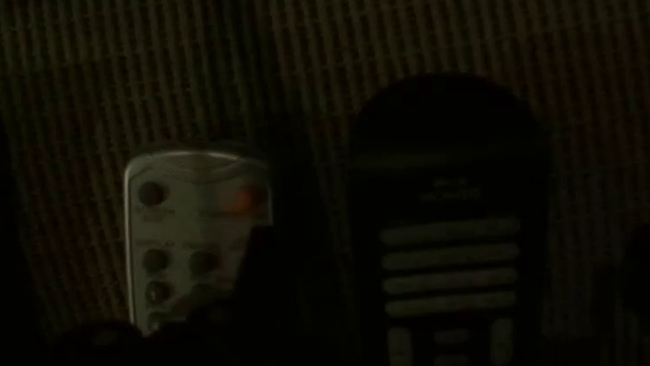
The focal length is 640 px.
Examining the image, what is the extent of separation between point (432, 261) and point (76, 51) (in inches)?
5.16

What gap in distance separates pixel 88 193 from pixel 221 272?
0.179 feet

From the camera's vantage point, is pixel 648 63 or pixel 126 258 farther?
pixel 126 258

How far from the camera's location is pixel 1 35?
0.699ft

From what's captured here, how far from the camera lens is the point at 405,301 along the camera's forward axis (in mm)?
187

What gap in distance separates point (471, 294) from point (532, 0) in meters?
0.089

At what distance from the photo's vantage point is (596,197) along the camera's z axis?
0.195m

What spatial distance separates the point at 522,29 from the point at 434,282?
0.259 feet

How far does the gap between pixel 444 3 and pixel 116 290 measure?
0.143 m

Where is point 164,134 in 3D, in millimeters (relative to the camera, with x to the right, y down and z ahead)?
(-51, -15, 206)

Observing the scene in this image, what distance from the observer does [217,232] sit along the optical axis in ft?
0.635

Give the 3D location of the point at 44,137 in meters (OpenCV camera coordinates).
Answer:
(-0.091, -0.015, 0.211)

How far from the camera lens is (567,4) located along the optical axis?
18.7 centimetres

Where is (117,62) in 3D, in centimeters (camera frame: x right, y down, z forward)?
(-6.6, -3.8, 20.5)

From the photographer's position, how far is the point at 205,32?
201 mm

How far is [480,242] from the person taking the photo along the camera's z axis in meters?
0.179

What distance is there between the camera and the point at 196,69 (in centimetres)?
20.2

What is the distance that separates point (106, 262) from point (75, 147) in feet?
0.131

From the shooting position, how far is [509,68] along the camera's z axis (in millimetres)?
189
